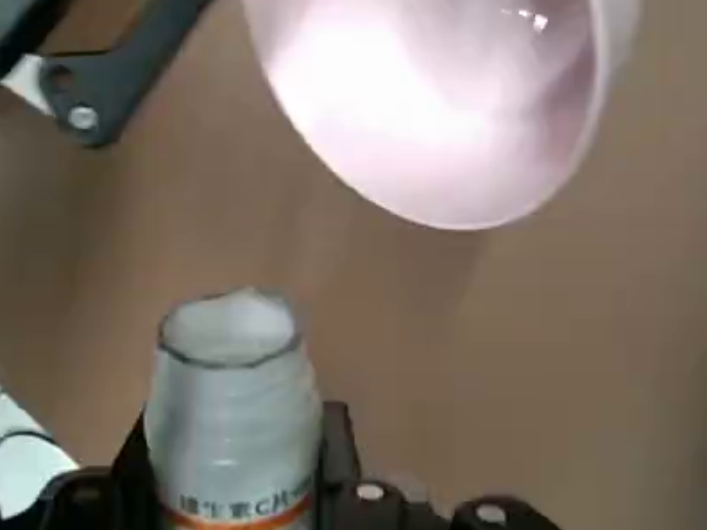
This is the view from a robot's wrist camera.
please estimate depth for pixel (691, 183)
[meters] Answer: roughly 0.336 m
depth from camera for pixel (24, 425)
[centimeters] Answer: roughly 70.0 cm
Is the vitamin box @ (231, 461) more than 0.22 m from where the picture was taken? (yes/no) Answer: no
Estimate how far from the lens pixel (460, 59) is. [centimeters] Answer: roughly 21.4 cm
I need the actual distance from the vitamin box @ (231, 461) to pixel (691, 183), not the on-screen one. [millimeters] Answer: roughly 288 mm
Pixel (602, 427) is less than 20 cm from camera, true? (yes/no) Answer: no
